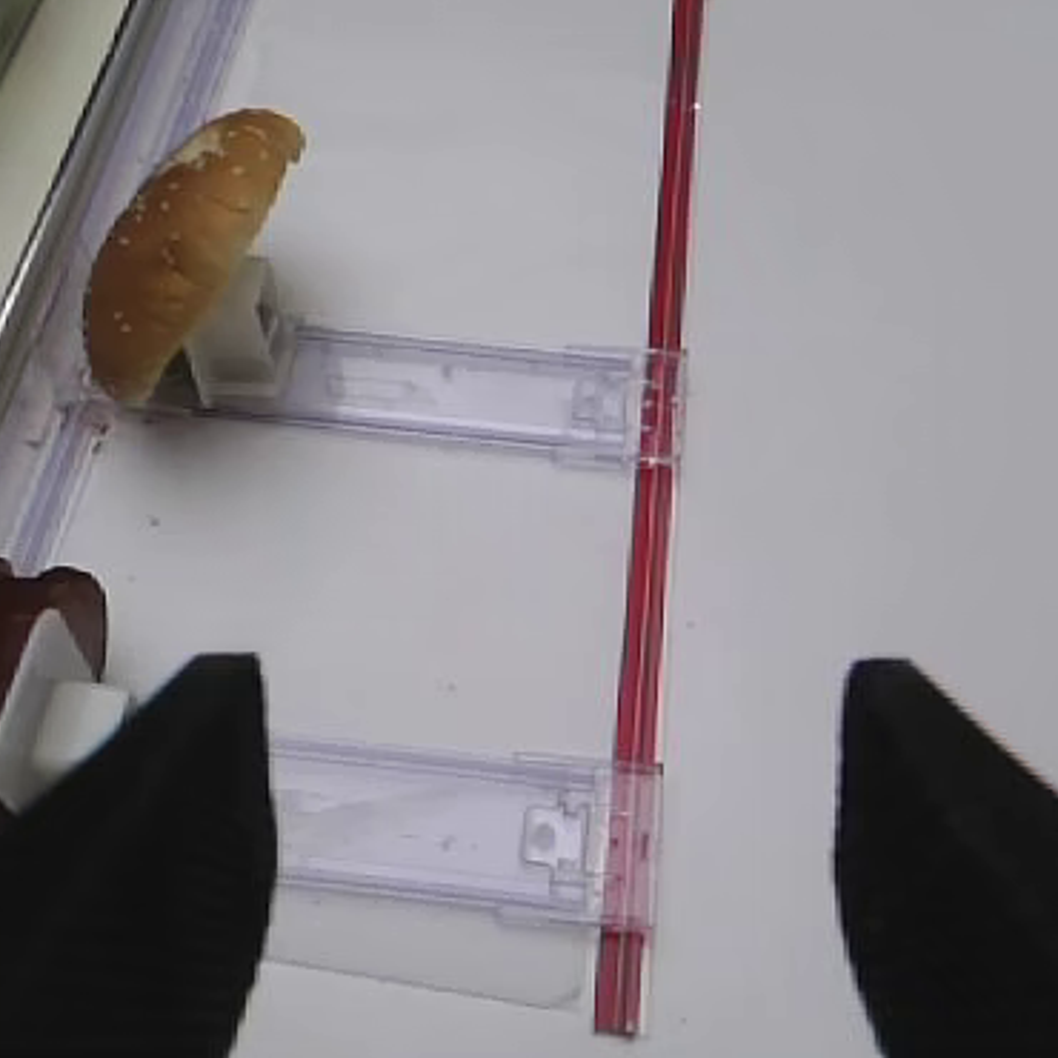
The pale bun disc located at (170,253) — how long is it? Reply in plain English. Maybe 3.2 in.
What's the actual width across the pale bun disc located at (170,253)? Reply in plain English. Approximately 1.3 in.
